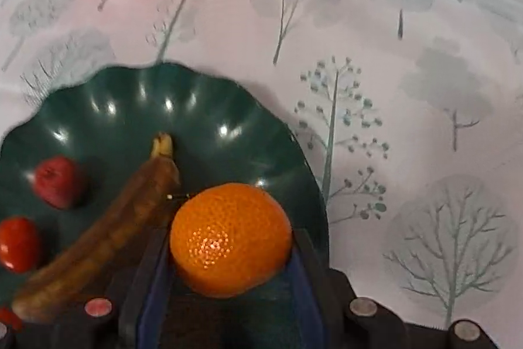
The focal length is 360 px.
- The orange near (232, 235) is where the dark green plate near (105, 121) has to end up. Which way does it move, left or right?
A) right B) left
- A) right
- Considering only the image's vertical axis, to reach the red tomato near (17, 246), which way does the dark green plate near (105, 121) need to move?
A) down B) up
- A) down
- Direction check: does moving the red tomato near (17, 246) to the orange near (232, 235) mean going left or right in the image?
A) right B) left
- A) right
